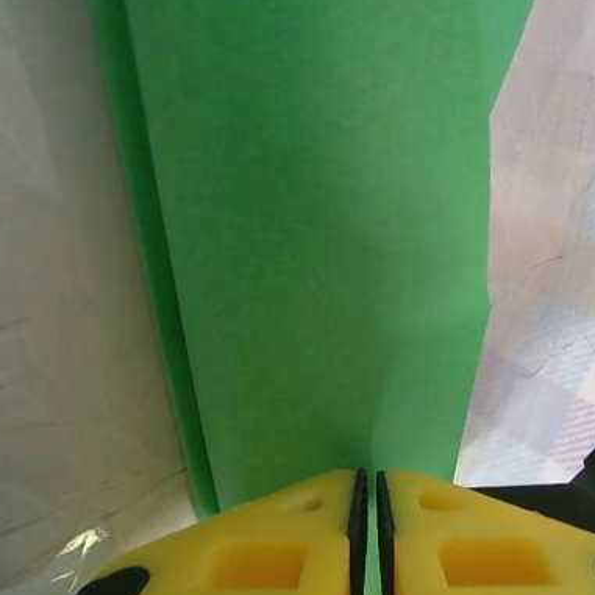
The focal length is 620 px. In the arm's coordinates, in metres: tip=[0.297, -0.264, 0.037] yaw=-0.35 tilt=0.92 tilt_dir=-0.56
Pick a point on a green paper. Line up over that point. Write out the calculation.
Green paper: at (317, 41)
Where the gripper would land: (275, 436)
Gap right in the picture ≈ 0.005 m
Gap up in the picture ≈ 0.066 m
Picture right, in the arm's axes = (cos(yaw), sin(yaw)) = (cos(-0.35), sin(-0.35)) = (0.939, -0.343)
Picture up, in the arm's axes = (-sin(yaw), cos(yaw)) = (0.343, 0.939)
Move = gap right × picture right + gap up × picture up = 0.005 × (0.939, -0.343) + 0.066 × (0.343, 0.939) = (0.027, 0.060) m
New position = tip + move = (0.297, -0.264) + (0.027, 0.060) = (0.324, -0.204) m
Distance to move = √(0.027² + 0.060²) = 0.066 m
Lined up before the move (within 0.02 m)? 0.066 ≥ 0.02, so no
